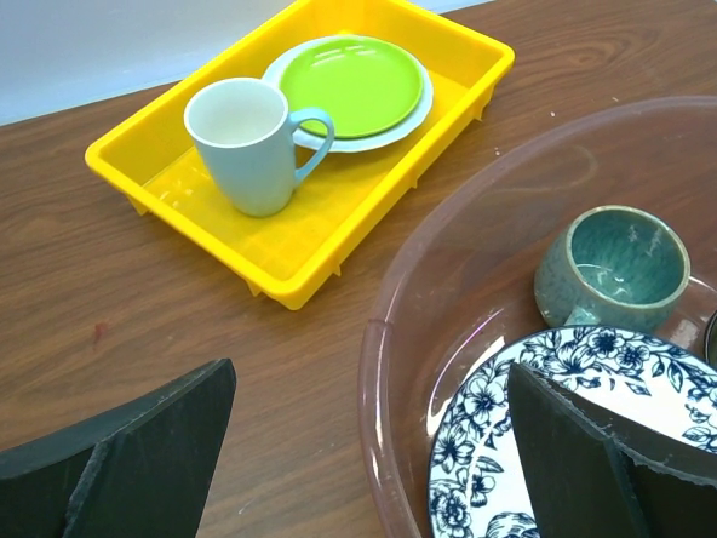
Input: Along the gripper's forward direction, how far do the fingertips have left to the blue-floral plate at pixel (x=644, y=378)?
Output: Roughly 8.5 cm
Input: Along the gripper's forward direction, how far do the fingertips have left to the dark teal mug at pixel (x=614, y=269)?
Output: Roughly 21.5 cm
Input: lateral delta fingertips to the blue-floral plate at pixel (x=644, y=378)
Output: Right by 17.5 cm
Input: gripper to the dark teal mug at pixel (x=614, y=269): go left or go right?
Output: Right
